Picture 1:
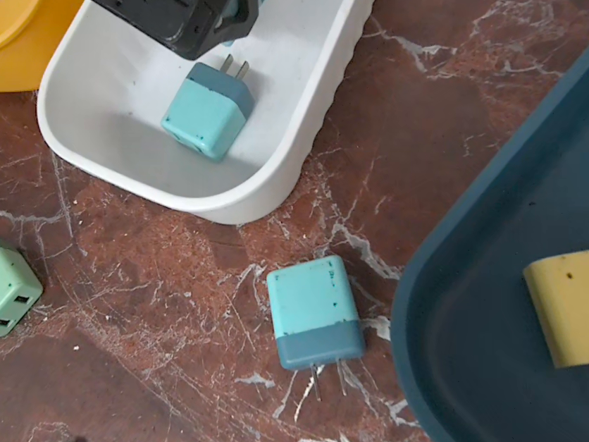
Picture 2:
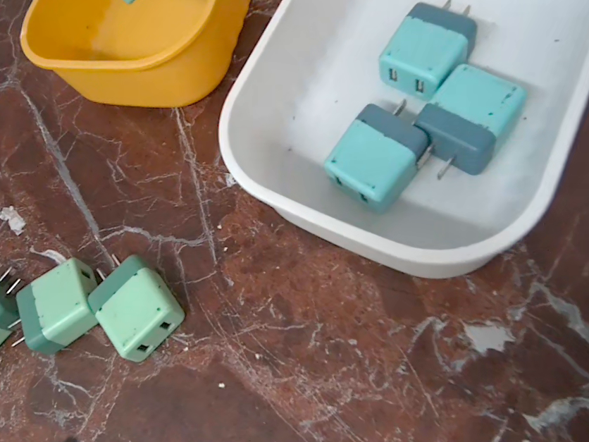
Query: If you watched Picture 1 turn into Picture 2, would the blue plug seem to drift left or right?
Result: right
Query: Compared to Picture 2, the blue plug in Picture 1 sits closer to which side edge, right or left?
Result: left
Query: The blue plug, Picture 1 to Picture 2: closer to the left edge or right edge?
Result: right edge
